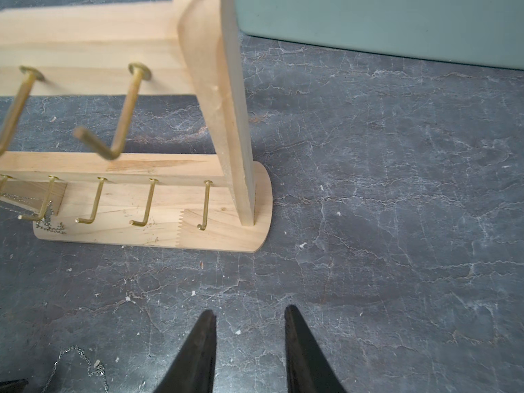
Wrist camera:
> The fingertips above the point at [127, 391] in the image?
Yes.
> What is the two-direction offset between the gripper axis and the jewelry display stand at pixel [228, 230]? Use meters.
Go 0.022m left and 0.042m down.
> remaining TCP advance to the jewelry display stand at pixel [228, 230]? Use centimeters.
13.0cm ahead.
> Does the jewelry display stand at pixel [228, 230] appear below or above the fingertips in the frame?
The jewelry display stand at pixel [228, 230] appears above the fingertips in the frame.
